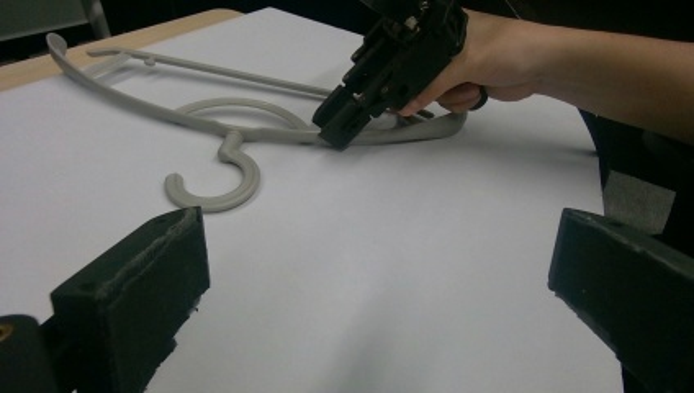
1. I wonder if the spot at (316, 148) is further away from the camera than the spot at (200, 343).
yes
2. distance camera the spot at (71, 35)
approx. 156.9 cm
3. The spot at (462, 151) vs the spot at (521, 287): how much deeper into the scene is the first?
approx. 10.8 cm
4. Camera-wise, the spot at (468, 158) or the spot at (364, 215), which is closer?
the spot at (364, 215)
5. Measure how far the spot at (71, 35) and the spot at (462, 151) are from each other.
approx. 193.9 cm
